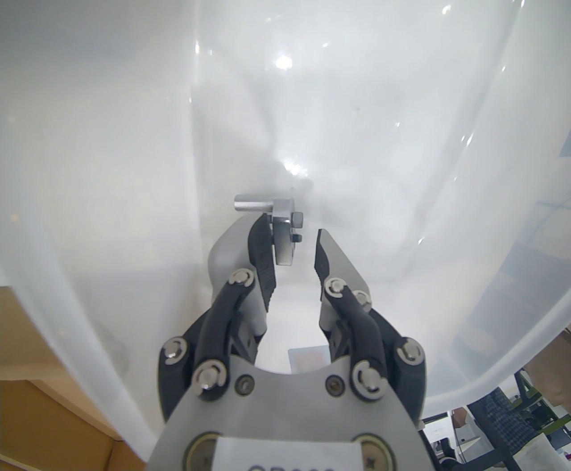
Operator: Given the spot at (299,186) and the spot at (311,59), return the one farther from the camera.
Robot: The spot at (299,186)
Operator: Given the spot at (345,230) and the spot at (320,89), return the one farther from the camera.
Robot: The spot at (345,230)
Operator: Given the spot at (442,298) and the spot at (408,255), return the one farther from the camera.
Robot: The spot at (442,298)
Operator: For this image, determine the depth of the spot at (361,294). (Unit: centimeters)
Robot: 9.2 cm
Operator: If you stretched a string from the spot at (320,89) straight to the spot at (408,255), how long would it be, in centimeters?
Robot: 15.5 cm
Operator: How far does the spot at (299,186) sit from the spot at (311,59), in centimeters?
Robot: 6.7 cm
